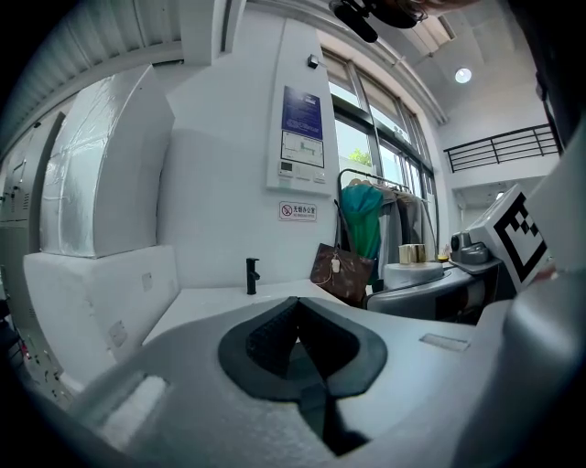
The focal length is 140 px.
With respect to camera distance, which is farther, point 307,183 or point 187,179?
point 307,183

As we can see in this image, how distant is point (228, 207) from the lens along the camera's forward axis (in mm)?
658

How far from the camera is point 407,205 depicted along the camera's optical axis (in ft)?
2.92

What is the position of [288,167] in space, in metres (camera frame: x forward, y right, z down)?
(0.737, -0.033, -0.366)

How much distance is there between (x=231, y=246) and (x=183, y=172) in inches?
18.12

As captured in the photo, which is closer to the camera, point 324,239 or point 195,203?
point 195,203

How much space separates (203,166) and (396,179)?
2415mm

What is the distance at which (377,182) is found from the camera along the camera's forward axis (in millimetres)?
1040

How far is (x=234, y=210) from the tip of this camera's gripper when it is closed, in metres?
0.66

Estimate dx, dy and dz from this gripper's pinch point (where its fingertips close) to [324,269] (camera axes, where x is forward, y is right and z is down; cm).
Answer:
(67.7, 16.8, 16.5)

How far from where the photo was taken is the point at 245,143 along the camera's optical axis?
2.225 ft

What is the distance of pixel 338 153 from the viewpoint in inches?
34.83

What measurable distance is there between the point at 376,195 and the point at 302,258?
2.085 ft

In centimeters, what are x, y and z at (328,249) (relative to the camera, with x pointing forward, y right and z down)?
(83.1, 20.6, 10.4)

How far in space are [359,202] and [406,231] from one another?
453mm

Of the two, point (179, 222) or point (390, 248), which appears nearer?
point (179, 222)

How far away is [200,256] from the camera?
599 mm

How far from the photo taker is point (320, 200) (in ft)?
2.86

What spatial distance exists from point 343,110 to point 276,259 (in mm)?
1787

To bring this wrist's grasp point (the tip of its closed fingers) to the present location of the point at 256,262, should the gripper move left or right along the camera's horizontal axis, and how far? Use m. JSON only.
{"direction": "left", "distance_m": 0.210}

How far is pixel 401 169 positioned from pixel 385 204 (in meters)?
1.83

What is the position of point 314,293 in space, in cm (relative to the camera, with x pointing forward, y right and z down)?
(64.7, 9.8, 30.7)

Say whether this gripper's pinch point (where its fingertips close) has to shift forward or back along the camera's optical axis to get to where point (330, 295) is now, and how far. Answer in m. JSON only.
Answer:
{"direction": "forward", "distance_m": 0.520}

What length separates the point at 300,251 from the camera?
817mm

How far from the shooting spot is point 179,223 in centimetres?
55.9
